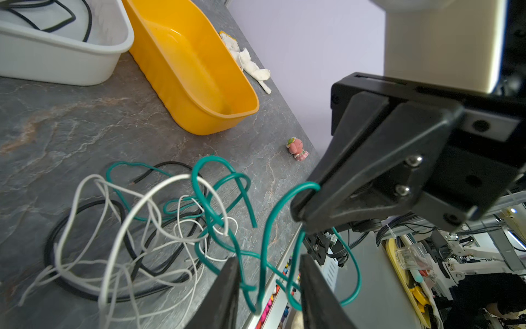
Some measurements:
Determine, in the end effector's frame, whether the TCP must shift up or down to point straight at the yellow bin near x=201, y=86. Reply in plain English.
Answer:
In gripper coordinates, pointing straight at the yellow bin near x=201, y=86 requires the gripper to move up.
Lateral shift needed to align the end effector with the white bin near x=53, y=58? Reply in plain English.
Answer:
Roughly 18.6 centimeters left for the white bin near x=53, y=58.
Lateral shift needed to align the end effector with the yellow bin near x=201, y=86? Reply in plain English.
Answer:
Roughly 12.0 centimeters left for the yellow bin near x=201, y=86.
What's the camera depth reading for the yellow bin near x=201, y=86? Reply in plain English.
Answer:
The camera is 35.6 centimeters from the yellow bin near x=201, y=86.
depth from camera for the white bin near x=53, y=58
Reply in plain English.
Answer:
It's about 16.3 centimeters away.
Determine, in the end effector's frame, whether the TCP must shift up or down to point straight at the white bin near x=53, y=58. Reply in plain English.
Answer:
In the end effector's frame, the vertical direction toward the white bin near x=53, y=58 is up.
